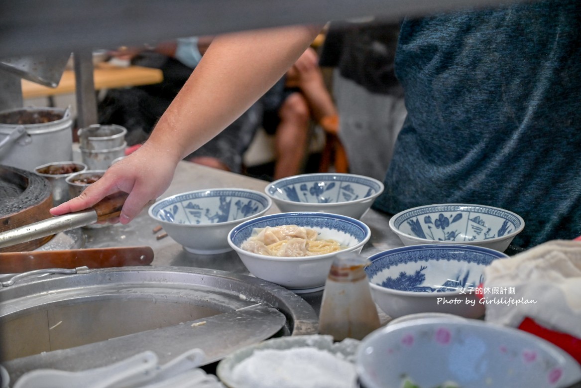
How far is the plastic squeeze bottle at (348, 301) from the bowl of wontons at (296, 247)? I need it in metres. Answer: 0.229 metres
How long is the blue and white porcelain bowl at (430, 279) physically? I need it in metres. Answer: 0.163 metres
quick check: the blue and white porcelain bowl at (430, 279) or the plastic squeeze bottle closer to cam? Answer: the plastic squeeze bottle
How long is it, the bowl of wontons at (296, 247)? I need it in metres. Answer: 0.170 metres
